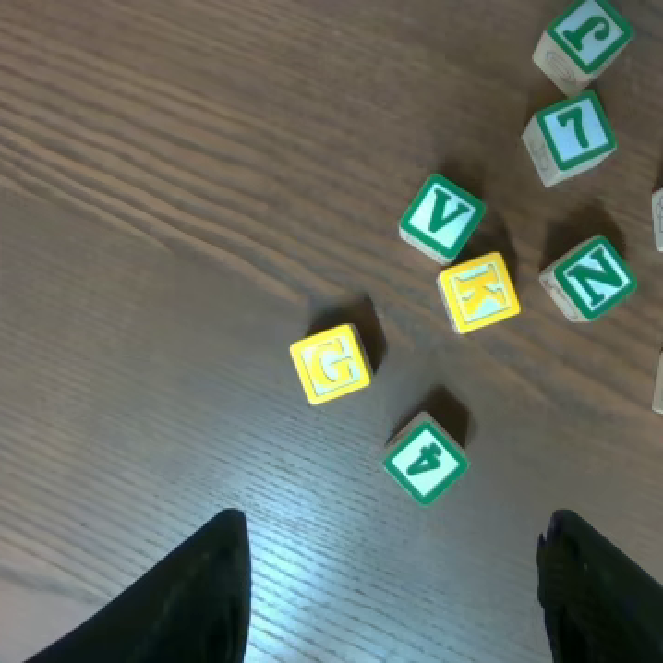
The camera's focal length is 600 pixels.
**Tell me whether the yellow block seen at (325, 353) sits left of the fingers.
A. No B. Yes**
B. Yes

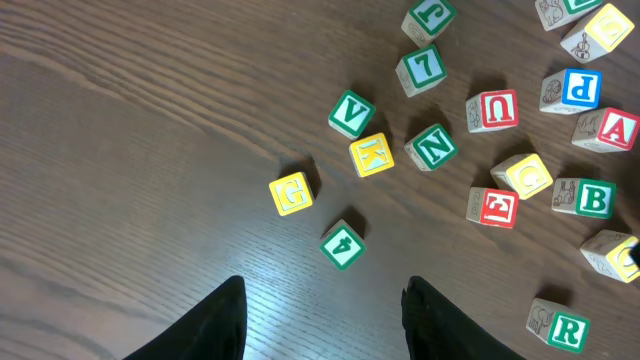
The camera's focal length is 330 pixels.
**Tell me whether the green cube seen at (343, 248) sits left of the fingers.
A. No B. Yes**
A. No

